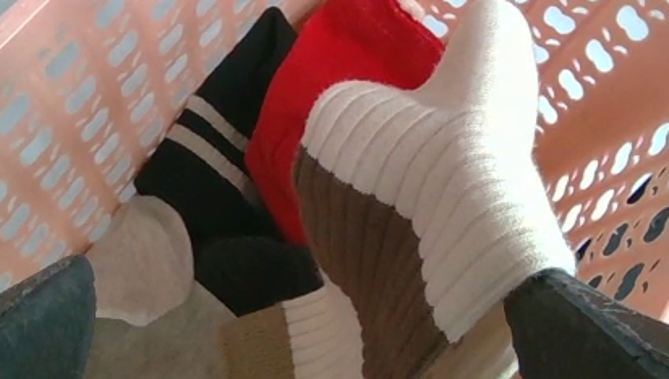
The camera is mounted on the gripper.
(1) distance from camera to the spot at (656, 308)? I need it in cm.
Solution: 18.8 cm
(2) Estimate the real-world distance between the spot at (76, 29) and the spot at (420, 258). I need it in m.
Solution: 0.127 m
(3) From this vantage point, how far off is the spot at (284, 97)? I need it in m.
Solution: 0.307 m
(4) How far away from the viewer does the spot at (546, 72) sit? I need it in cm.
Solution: 31.3 cm
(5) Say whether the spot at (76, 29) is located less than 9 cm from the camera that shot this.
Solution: nope
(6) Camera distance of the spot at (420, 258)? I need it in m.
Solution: 0.150 m
